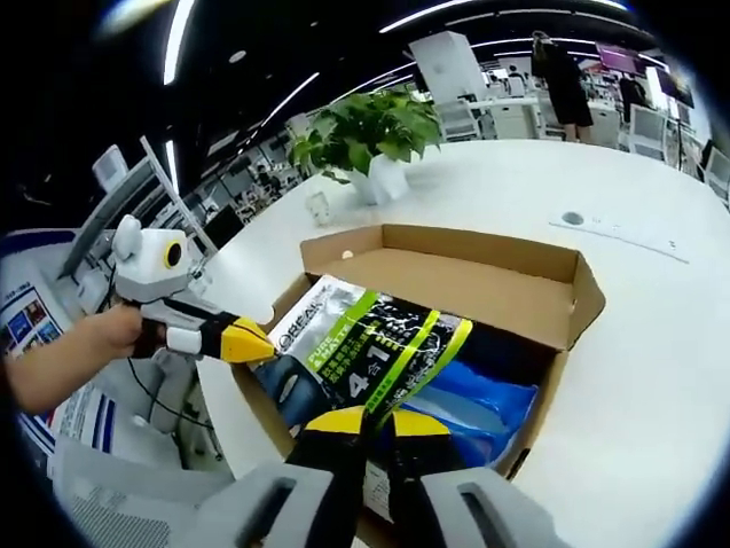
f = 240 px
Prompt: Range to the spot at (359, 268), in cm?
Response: 30.3 cm

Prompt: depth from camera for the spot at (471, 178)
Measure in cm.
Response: 54.2 cm

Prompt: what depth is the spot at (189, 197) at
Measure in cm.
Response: 492.1 cm

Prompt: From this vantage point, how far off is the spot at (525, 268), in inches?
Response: 9.5 in

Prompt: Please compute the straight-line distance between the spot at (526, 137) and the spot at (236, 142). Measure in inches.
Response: 246.8 in

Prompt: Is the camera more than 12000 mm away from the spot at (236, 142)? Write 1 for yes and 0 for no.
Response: 0

